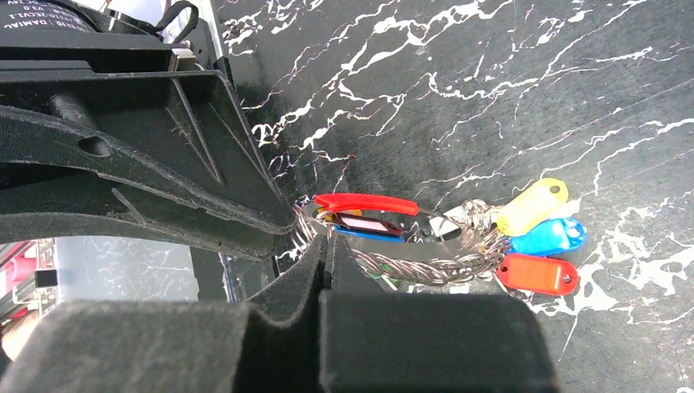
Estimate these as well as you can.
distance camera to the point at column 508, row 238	23.4 cm
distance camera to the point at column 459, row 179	26.5 cm
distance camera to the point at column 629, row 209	21.0 cm
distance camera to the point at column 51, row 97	11.8 cm
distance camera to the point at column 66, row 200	14.3 cm
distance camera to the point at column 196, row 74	15.4 cm
